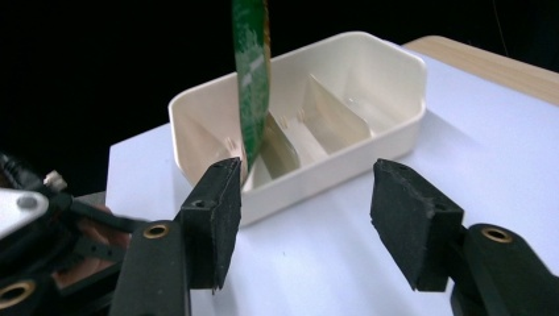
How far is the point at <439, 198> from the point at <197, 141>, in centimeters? 28.4 cm
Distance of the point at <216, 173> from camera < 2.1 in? No
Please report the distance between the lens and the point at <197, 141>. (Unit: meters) 0.323 m
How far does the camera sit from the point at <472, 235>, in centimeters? 6.5 cm
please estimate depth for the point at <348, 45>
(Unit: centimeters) 34.2 cm
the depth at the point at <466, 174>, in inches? 10.5 in
